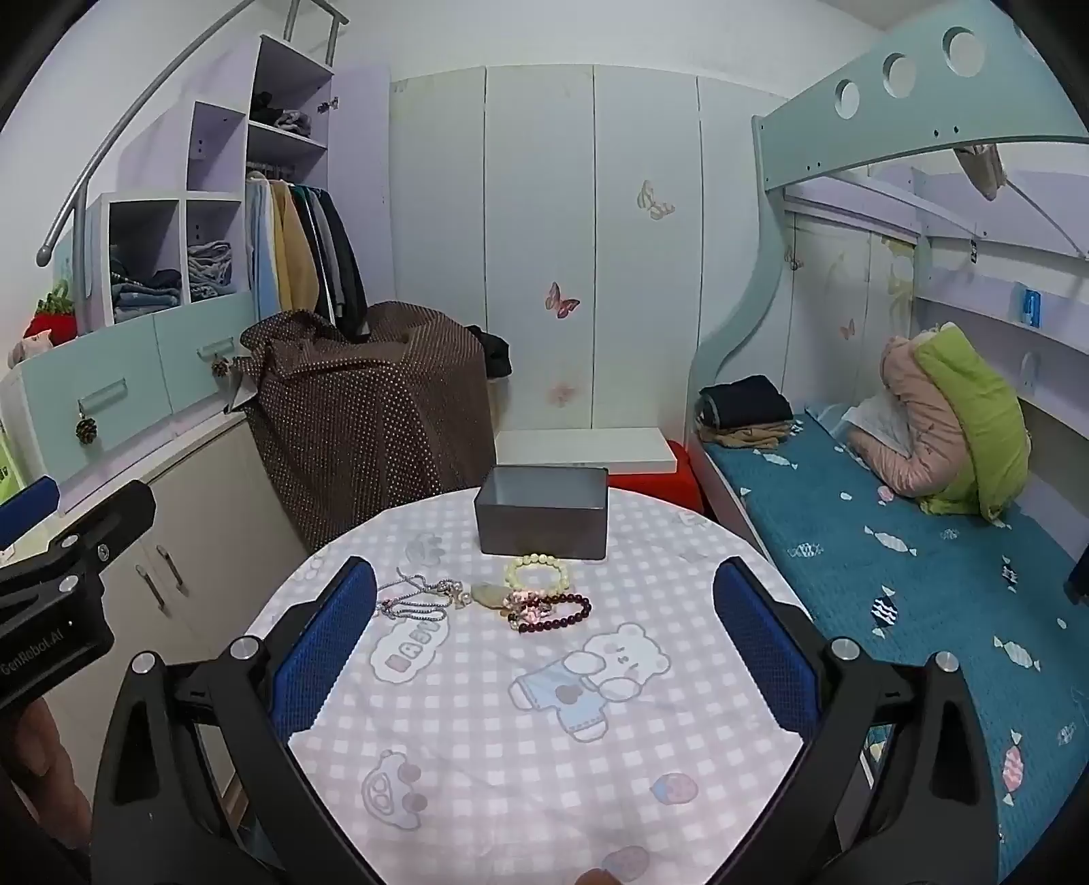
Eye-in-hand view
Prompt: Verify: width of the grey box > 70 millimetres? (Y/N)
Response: Y

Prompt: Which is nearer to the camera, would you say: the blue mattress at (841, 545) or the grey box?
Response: the grey box

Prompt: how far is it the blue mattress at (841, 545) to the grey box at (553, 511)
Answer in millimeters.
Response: 827 millimetres

